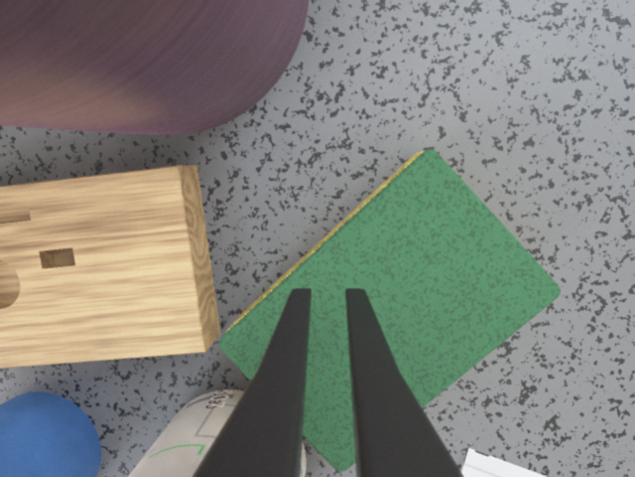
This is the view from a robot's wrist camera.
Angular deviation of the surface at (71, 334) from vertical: 90°
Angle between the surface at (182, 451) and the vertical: 0°
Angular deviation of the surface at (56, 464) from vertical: 2°
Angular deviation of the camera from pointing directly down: 9°
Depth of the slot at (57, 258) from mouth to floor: 9 mm
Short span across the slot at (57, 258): 7 mm
